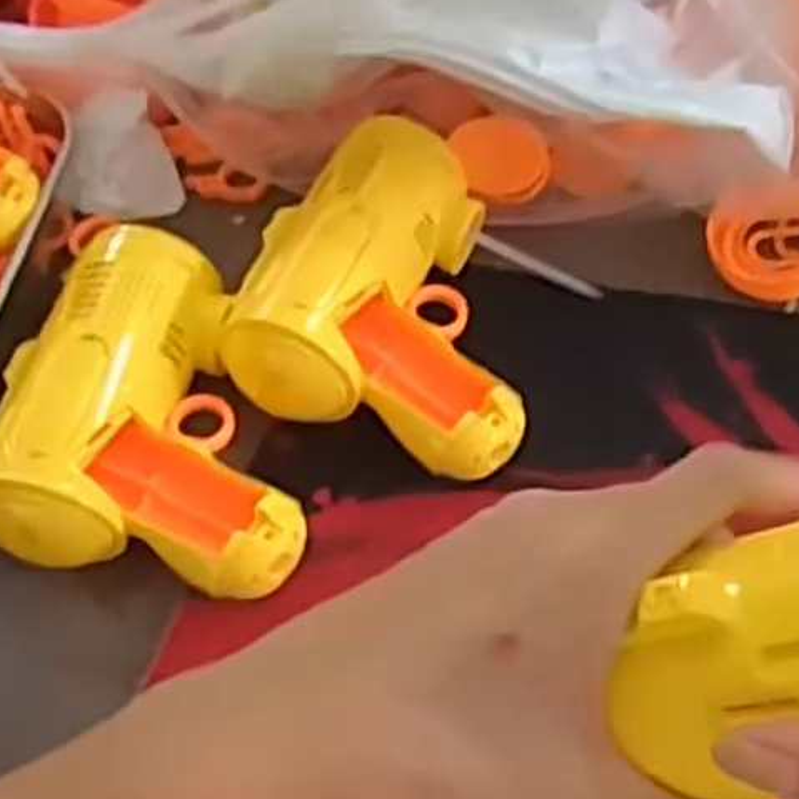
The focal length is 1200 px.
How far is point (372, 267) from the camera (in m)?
0.45
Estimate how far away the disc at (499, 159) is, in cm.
52.2
